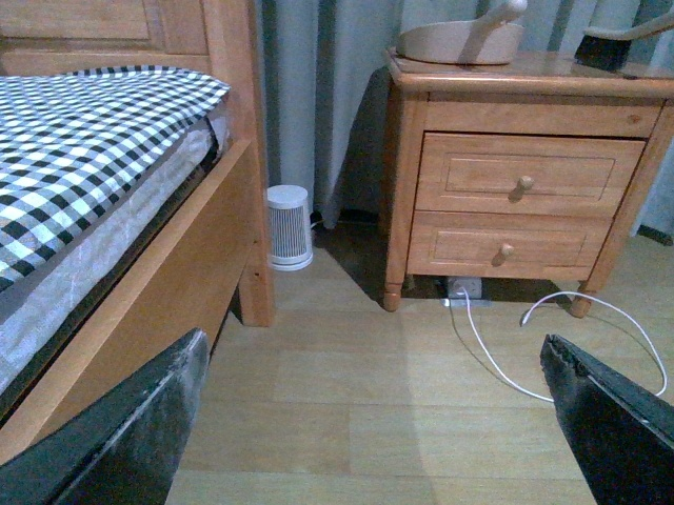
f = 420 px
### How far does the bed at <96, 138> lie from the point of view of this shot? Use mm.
About 345 mm.

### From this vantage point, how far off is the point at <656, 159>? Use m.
About 0.722 m.

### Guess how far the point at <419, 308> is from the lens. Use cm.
About 95.0 cm.

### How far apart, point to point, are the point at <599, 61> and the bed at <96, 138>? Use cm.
About 86.8 cm.

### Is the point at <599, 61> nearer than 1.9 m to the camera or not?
Yes.

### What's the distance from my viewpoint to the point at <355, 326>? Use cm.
About 89.9 cm.

